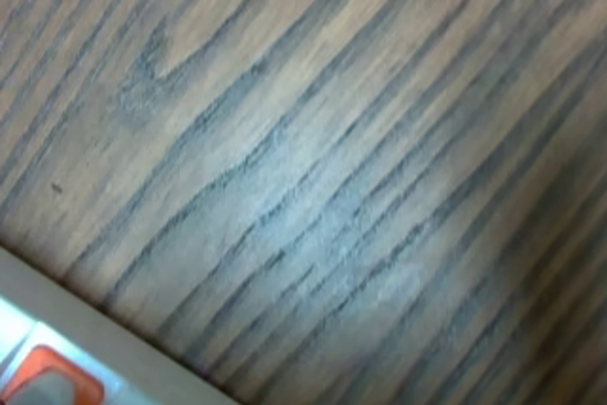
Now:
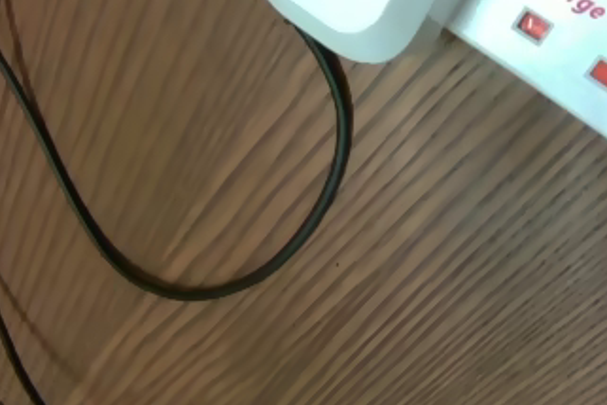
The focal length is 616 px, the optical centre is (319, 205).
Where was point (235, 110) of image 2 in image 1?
out of view
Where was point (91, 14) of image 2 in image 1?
out of view
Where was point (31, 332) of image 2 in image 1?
out of view
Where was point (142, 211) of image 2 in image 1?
out of view
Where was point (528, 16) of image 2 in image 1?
out of view
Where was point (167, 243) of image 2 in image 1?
out of view
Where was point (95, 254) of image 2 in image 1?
out of view
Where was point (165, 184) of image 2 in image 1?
out of view
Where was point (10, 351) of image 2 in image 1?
out of view
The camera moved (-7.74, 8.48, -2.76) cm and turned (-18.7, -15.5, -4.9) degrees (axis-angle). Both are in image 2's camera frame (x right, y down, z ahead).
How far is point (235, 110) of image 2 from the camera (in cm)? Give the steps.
Match in image 1: out of view, so can't triangulate
Estimated depth ~ 23.7 cm
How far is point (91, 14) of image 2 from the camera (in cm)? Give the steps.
Match in image 1: out of view, so can't triangulate
Estimated depth ~ 25.7 cm
